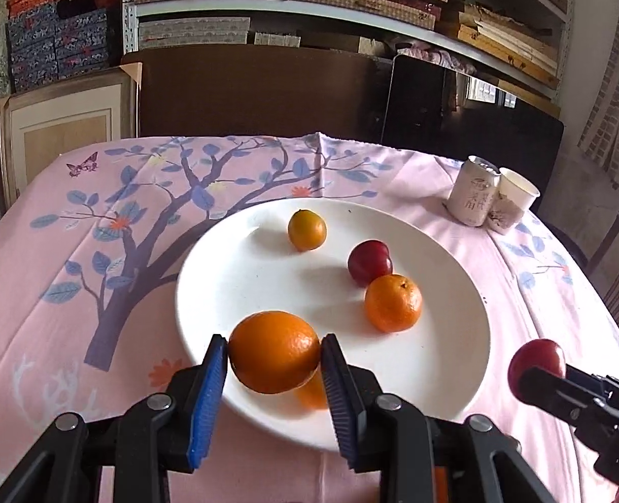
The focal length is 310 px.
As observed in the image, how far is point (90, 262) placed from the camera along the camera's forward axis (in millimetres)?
251

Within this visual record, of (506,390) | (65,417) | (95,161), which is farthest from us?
(95,161)

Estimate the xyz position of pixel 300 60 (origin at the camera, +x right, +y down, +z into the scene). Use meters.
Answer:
(-0.012, -0.649, 0.919)

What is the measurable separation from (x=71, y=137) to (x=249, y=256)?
1.04 m

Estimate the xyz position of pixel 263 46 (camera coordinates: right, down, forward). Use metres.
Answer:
(-0.134, -0.691, 0.878)

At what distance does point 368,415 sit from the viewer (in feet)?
0.25

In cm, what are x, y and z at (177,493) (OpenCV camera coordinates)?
(-7.3, 14.2, 12.9)

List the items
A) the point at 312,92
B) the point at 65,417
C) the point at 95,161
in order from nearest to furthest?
the point at 65,417 → the point at 95,161 → the point at 312,92

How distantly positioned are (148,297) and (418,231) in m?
0.27

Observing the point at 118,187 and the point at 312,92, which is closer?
the point at 118,187

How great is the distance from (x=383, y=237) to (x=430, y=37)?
1.08 metres

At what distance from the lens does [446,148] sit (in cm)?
109.3

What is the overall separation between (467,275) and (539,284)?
174 mm

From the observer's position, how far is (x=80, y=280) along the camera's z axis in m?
0.23

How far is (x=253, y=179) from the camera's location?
0.41 meters

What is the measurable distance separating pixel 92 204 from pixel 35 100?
3.170 feet

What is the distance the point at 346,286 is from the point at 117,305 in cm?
20.0

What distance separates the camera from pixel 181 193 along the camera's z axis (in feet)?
1.17

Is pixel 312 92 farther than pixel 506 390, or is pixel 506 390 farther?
pixel 312 92

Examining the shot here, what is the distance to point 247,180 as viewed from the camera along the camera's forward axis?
0.40m

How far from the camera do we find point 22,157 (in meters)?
0.77

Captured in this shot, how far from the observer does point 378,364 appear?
0.721 ft
